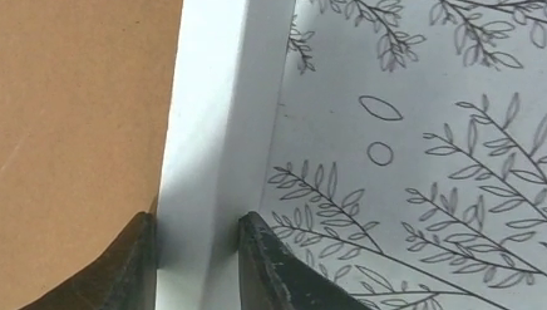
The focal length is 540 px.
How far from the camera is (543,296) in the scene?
0.128 meters

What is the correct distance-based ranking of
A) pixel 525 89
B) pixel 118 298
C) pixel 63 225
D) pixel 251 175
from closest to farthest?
pixel 118 298
pixel 525 89
pixel 251 175
pixel 63 225

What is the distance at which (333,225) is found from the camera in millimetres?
148

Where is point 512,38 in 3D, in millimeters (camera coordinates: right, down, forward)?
(51, -25, 125)

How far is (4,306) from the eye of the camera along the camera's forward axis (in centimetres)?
18.9

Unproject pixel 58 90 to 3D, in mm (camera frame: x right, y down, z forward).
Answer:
(-68, -20, 165)

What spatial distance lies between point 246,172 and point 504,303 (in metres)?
0.068

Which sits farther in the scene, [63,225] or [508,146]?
[63,225]

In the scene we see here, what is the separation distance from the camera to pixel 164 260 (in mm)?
144

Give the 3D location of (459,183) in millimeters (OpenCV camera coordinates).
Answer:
(43, 7, 133)

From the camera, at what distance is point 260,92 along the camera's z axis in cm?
14.1

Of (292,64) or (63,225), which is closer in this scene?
(292,64)

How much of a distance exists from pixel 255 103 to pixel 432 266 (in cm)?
5.9

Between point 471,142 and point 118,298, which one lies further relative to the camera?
point 471,142

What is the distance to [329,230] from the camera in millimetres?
149

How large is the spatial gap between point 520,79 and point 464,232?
0.120ft

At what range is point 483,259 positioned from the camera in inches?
5.22

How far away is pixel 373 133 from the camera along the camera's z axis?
0.461ft

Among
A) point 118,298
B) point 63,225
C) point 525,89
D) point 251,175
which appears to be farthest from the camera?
point 63,225

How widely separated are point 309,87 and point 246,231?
43mm

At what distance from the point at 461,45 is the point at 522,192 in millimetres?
35

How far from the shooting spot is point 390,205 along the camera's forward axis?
0.462ft
